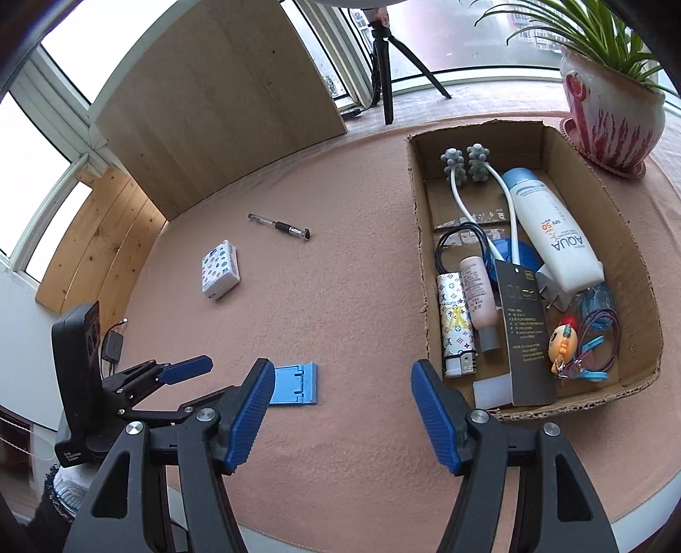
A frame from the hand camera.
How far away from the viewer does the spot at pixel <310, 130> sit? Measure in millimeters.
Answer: 411mm
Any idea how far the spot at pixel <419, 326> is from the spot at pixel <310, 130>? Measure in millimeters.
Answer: 405mm
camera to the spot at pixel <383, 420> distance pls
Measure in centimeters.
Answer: 18.3cm
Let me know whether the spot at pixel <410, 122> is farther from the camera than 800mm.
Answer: no
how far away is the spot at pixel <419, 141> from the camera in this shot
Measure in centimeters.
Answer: 22.9cm
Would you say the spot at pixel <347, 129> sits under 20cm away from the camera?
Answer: no
